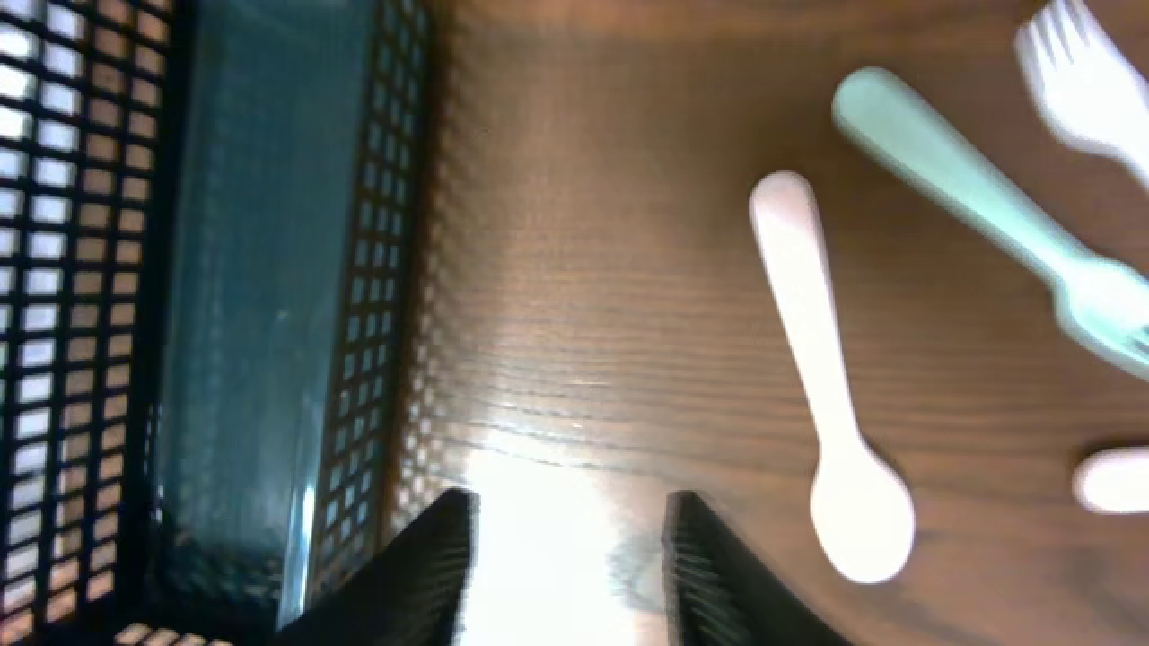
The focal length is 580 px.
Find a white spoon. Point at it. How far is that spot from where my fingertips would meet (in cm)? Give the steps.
Where the fingertips would meet: pixel (568, 534), depth ≈ 9.5 cm
White spoon: pixel (859, 494), depth ≈ 22.2 cm
Ahead = object depth − fingertip depth = 22.2 − 9.5 = 12.7 cm
Right of the fingertips ≈ 11.1 cm
Down from the fingertips ≈ 3.2 cm
Straight-line distance = √(ahead² + right² + down²) = √(12.7² + 11.1² + 3.2²) = 17.2 cm
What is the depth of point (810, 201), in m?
0.218
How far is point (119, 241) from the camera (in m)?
0.229
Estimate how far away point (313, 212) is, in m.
0.238
